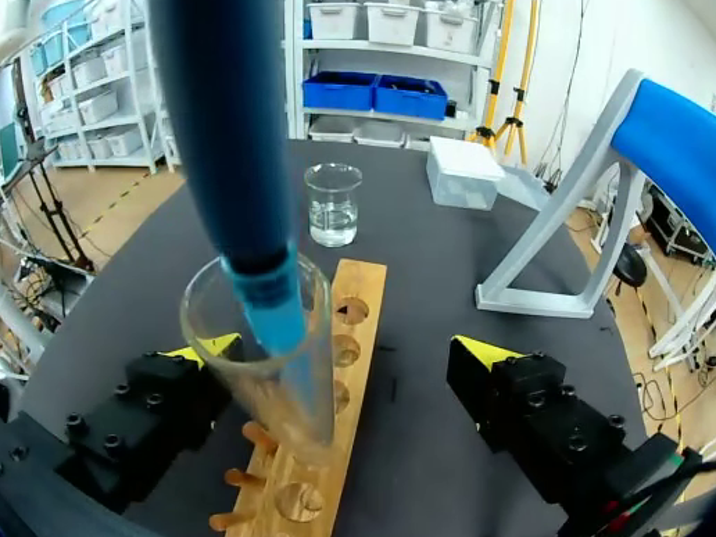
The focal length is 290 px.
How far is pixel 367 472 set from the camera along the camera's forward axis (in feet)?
0.592

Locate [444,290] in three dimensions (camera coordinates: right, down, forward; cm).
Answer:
(9.5, 2.6, 31.4)

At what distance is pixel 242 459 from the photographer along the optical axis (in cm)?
17.8

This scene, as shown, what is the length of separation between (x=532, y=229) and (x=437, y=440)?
19.9cm

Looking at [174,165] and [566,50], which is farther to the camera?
[174,165]

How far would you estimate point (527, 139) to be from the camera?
1.930 metres

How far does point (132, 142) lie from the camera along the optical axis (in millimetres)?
2013

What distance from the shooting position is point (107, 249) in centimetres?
134.6

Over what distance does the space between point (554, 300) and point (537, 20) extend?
2.250 m

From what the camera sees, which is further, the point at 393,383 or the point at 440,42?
the point at 440,42

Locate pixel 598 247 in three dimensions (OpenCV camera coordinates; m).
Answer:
(1.734, -0.089, 1.578)

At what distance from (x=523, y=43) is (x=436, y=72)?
0.741m

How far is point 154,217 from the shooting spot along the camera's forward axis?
0.377m

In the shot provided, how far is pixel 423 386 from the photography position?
235 millimetres

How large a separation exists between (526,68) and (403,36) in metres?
0.789

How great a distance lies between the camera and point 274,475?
0.111m

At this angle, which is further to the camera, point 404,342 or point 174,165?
point 174,165
